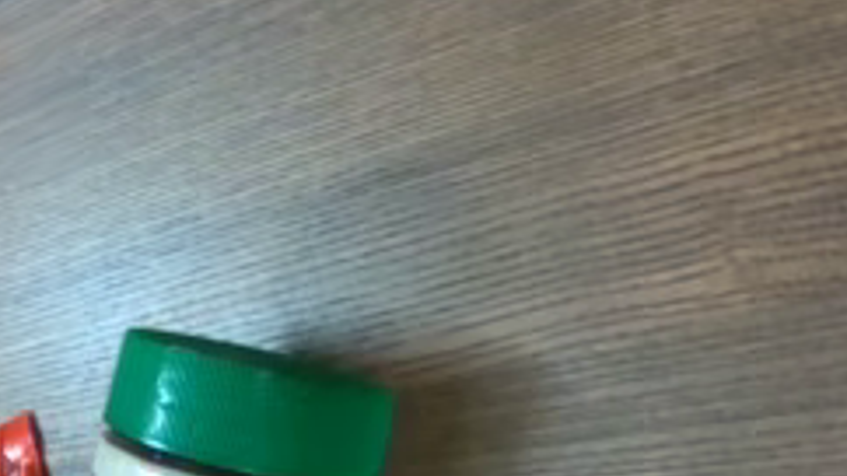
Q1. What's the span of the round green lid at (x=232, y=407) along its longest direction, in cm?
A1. 6

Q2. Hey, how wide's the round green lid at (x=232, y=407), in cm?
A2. 3

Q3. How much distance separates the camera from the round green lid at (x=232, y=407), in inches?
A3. 9

